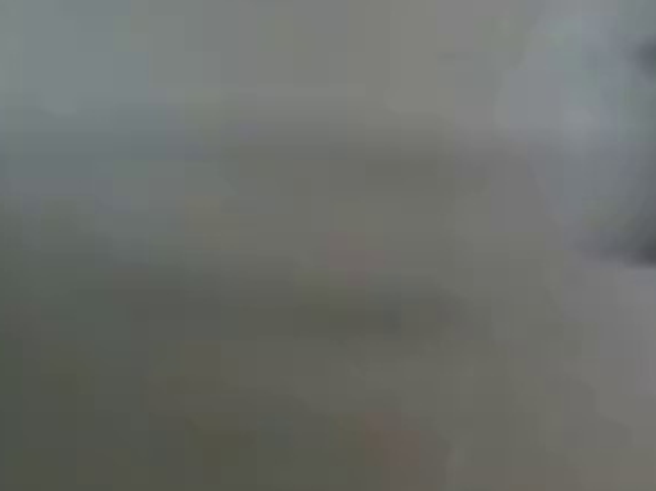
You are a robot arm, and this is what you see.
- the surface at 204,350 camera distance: 64.4 centimeters
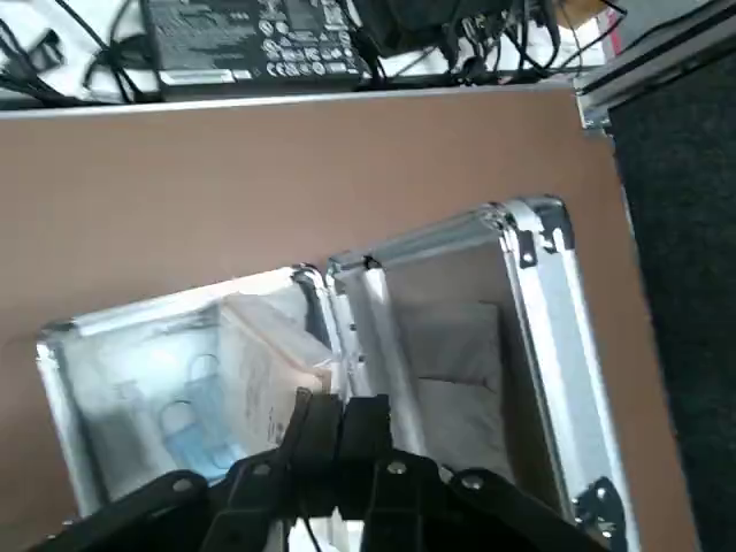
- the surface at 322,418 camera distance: 13.0 centimeters
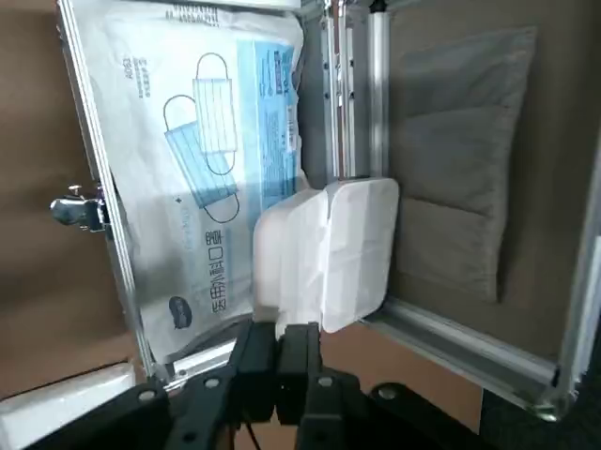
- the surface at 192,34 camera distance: 21.8 centimeters
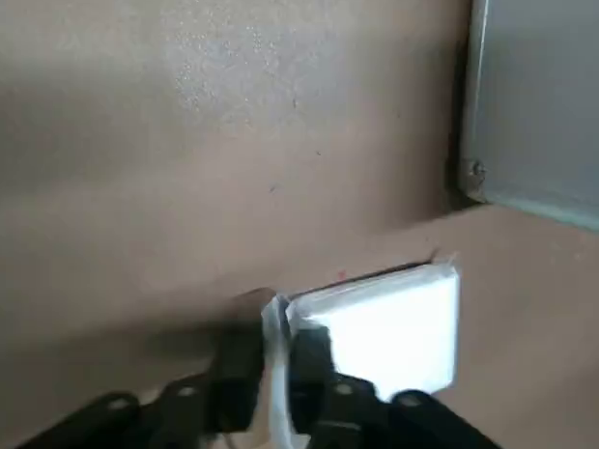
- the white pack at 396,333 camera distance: 19.5 centimeters
